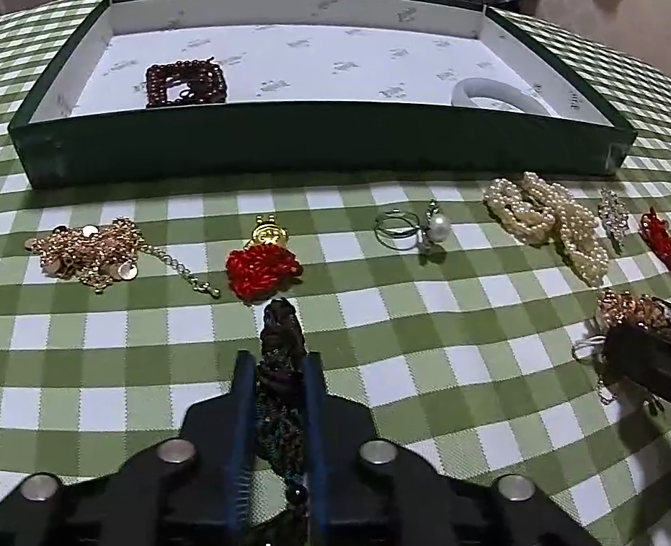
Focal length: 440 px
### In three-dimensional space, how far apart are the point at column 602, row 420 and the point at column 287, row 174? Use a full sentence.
The distance separating the point at column 602, row 420 and the point at column 287, row 174 is roughly 0.159 meters.

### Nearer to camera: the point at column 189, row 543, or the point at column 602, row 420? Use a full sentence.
Of the point at column 189, row 543 and the point at column 602, row 420, the camera is closer to the point at column 189, row 543.

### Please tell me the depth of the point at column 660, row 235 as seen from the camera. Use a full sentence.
The range from the camera to the point at column 660, row 235 is 0.189 meters.

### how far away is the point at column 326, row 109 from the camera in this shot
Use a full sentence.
The z-distance from the camera to the point at column 326, row 109 is 0.165 meters.

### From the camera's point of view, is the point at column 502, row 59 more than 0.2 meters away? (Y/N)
Y.

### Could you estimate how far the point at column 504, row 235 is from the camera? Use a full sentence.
The point at column 504, row 235 sits 0.182 meters from the camera.

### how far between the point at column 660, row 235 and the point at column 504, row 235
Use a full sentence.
From the point at column 660, row 235 to the point at column 504, row 235 it is 0.101 meters.

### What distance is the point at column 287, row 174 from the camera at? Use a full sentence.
The camera sees the point at column 287, row 174 at a depth of 0.188 meters.

